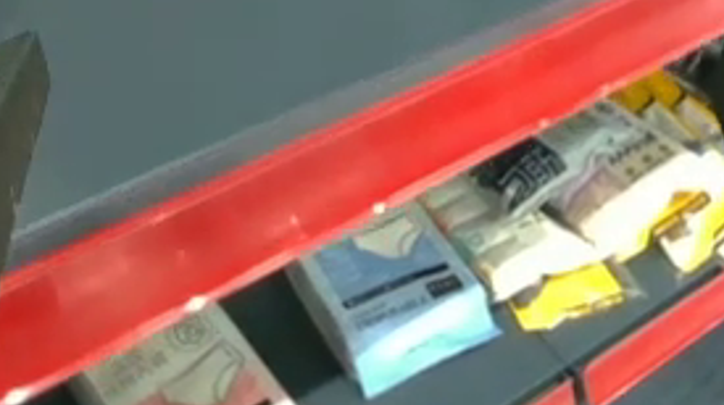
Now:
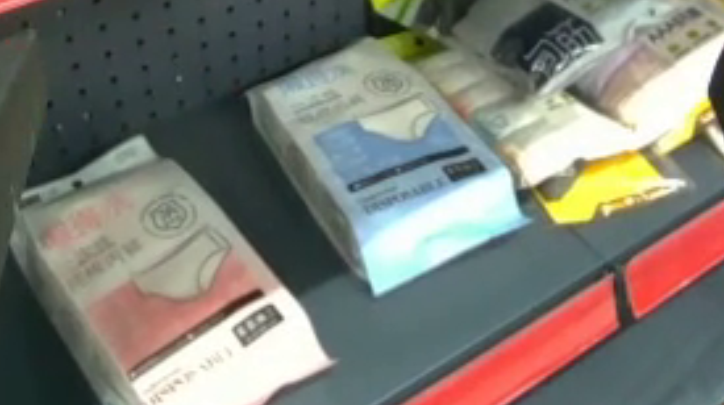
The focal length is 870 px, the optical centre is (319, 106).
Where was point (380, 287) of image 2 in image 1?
[371, 391]
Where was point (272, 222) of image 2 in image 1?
[279, 328]
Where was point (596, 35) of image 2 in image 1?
[560, 163]
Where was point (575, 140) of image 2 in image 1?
[542, 258]
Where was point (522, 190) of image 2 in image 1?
[495, 304]
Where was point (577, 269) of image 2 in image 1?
[542, 372]
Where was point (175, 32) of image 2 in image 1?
hidden
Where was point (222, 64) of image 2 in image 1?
hidden
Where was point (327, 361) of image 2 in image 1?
out of view
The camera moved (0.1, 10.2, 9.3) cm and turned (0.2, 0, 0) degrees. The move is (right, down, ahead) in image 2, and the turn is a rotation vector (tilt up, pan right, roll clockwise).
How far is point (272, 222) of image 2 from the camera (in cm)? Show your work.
Match in image 1: (279, 328)
Lens distortion: small
Corrected for the turn = (279, 328) rotated by (-0.2, 0, 0) degrees = (279, 331)
Disparity in y = 331 - 222 = 109 px
Pixels from centre = 331 - 106 = 225 px
Depth = (focal length · move down - pixels from centre · move ahead) / disparity = (870 · 10.2 - 225 · 9.3) / 109 = (8874 - 2092.5) / 109 = 6781.5 / 109 = 62.2 cm
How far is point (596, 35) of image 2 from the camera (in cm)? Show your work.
Match in image 1: (560, 163)
Lens distortion: small
Corrected for the turn = (560, 163) rotated by (-0.2, 0, 0) degrees = (560, 166)
Disparity in y = 166 - 35 = 131 px
Pixels from centre = 166 - 106 = 60 px
Depth = (focal length · move down - pixels from centre · move ahead) / disparity = (870 · 10.2 - 60 · 9.3) / 131 = (8874 - 558) / 131 = 8316 / 131 = 63.5 cm
